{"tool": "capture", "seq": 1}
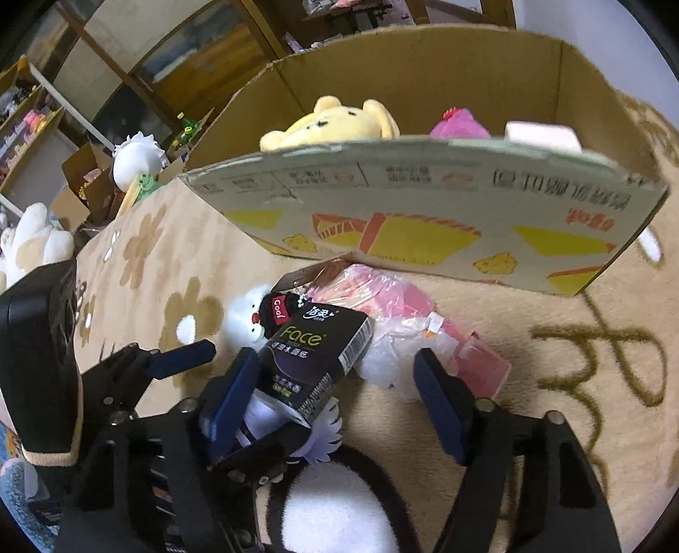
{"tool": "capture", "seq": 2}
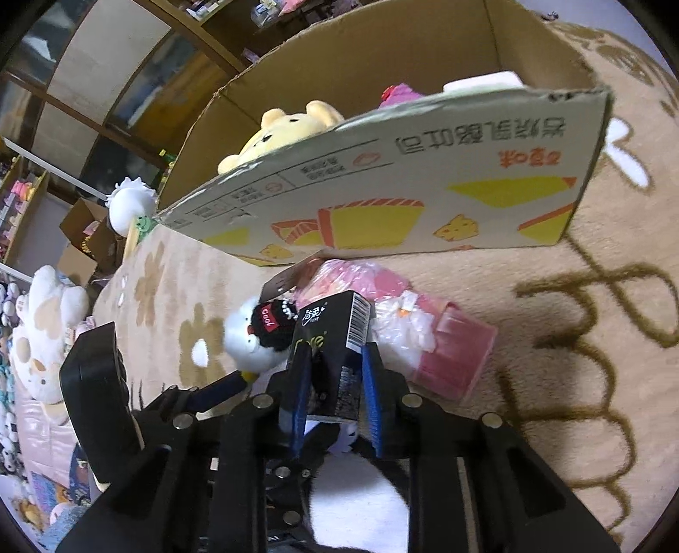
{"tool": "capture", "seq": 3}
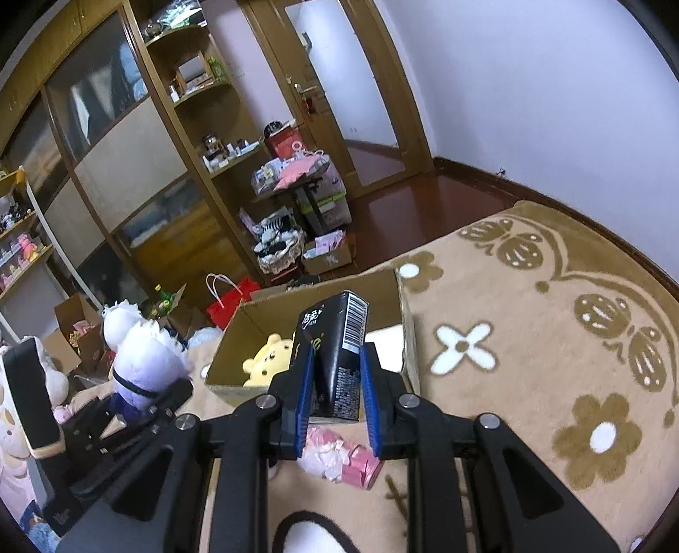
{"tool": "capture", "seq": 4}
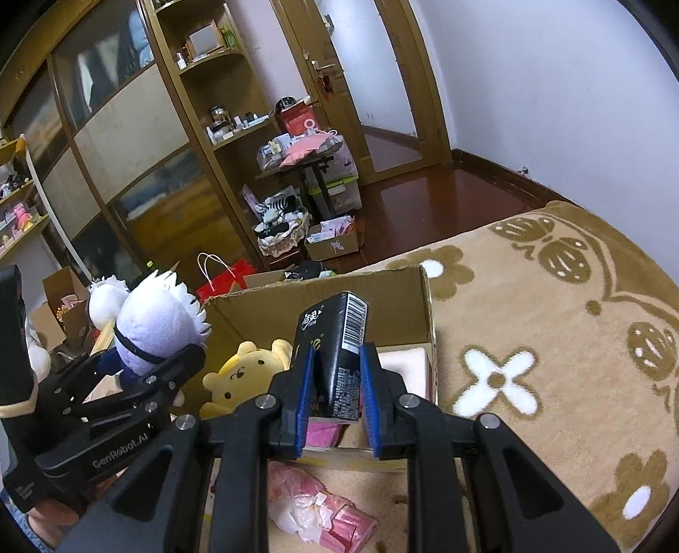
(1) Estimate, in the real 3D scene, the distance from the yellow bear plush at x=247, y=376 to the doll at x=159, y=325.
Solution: About 11.2cm
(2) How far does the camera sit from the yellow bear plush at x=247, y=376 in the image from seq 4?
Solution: About 22.3cm
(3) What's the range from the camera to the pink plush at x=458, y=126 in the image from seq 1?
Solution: About 14.5cm
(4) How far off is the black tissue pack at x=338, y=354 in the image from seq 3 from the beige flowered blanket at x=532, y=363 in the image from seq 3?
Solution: About 26.8cm
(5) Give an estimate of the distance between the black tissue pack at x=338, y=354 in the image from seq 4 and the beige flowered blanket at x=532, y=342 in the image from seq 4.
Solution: About 22.6cm
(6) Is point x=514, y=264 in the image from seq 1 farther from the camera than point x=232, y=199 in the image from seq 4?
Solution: No
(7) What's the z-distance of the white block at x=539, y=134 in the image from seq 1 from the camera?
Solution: About 11.0cm
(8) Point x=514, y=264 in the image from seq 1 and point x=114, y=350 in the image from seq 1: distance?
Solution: About 48.4cm
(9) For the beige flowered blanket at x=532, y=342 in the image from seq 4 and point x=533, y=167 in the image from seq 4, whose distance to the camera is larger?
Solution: Point x=533, y=167 in the image from seq 4
